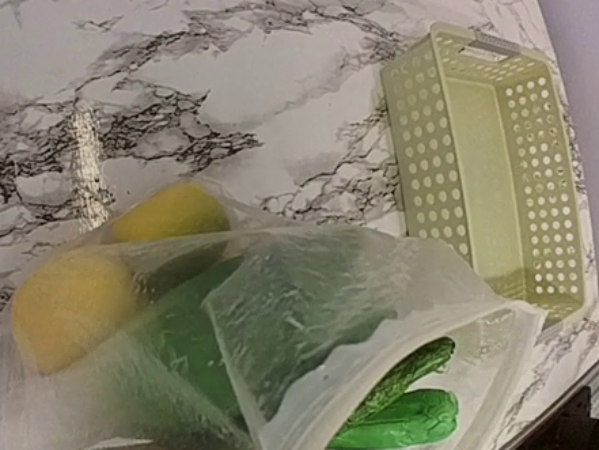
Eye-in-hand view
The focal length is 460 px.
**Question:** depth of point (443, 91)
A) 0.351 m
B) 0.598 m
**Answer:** A

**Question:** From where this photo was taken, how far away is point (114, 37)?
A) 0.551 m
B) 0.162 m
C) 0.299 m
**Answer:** C

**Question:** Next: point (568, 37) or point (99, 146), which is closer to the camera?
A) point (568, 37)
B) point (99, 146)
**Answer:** B

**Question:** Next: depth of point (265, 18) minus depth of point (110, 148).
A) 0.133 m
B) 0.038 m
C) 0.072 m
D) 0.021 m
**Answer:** C

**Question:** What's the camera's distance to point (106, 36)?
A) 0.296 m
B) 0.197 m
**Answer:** A

